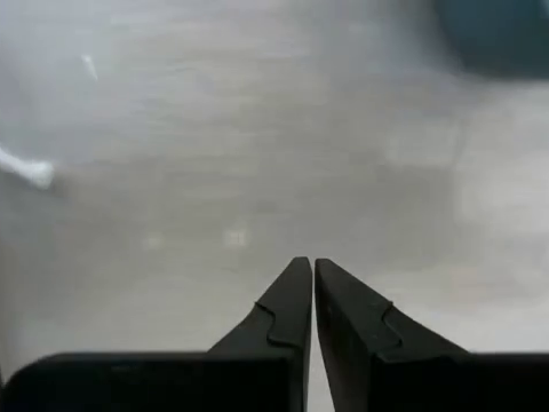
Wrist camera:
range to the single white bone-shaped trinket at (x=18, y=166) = 0.14 m
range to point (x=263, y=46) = 0.13 m
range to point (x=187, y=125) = 0.13 m
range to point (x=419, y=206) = 0.14 m
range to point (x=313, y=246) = 0.14 m
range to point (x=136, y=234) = 0.14 m
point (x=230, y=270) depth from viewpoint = 0.14 m
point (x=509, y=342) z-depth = 0.14 m
